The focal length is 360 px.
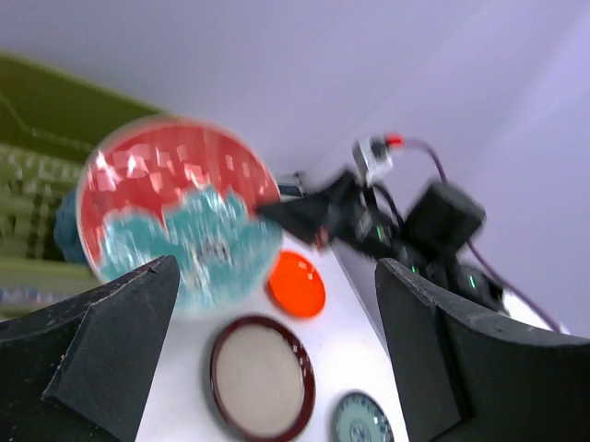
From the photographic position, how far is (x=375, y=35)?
0.663 m

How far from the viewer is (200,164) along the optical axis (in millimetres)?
414

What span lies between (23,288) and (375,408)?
618 mm

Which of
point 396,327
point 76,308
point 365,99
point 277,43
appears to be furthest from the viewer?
point 365,99

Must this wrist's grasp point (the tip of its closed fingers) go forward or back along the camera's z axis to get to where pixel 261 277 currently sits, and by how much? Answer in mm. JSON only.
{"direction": "forward", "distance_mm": 258}

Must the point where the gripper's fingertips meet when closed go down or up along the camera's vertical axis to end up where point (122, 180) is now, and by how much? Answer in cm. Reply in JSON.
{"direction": "up", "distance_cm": 6.0}

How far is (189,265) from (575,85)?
2.335ft

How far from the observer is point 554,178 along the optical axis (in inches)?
25.57

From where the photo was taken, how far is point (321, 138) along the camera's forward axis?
35.93 inches

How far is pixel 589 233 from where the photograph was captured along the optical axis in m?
0.620

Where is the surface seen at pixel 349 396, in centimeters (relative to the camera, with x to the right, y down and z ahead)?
(11.5, 31.9, 66.7)

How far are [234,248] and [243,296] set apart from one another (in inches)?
2.36

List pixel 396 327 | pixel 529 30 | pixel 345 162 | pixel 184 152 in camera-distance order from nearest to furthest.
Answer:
pixel 396 327 < pixel 184 152 < pixel 529 30 < pixel 345 162

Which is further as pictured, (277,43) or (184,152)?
(277,43)

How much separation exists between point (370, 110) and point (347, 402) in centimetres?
65.4

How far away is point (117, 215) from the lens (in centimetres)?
35.8

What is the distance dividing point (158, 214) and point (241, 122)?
1.288ft

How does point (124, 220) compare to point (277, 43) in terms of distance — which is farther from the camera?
point (277, 43)

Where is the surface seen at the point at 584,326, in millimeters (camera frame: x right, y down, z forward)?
(521, 180, 630)

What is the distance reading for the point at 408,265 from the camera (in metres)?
0.388

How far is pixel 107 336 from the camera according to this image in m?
0.094

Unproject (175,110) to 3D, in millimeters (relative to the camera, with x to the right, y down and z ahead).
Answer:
(-193, -197, 619)

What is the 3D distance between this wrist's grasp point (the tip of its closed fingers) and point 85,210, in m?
0.259

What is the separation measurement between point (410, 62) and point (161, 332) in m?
0.817

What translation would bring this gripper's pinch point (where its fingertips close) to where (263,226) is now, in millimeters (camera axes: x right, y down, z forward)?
(-25, -15, 289)

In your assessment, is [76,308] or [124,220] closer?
[76,308]

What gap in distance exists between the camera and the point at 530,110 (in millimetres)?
669
